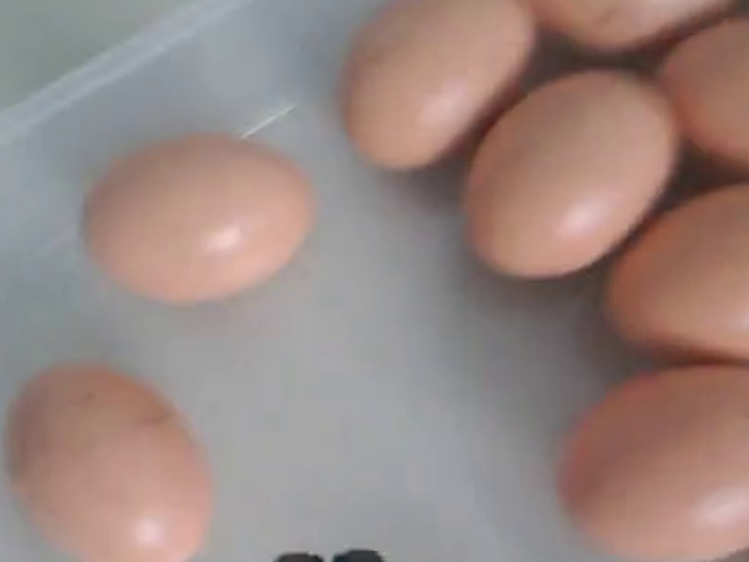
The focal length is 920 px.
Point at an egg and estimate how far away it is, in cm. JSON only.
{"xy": [108, 477], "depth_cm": 20.5}
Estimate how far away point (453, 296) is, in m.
0.252
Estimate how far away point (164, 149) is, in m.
0.223
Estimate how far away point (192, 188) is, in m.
0.217
